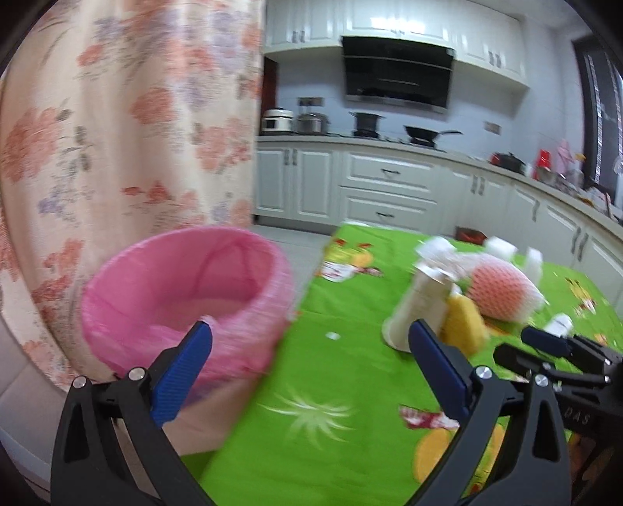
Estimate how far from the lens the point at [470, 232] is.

1.474 m.

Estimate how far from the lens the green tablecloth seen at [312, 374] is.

0.213 m.

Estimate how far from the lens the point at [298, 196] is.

1.886 m.

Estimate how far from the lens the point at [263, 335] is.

0.178 m.

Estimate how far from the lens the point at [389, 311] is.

0.290 m.

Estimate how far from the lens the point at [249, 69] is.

0.498 m.

